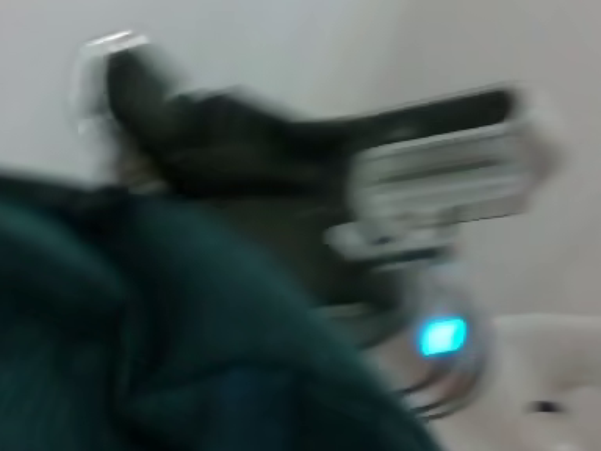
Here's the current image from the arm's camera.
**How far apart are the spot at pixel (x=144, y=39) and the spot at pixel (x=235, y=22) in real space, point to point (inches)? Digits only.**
7.9

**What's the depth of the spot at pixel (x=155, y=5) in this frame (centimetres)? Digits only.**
88.0

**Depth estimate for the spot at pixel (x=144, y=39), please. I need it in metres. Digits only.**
0.880

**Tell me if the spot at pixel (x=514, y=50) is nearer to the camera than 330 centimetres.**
yes

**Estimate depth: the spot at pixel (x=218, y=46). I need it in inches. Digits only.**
40.8

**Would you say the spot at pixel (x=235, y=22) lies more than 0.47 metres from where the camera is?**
yes

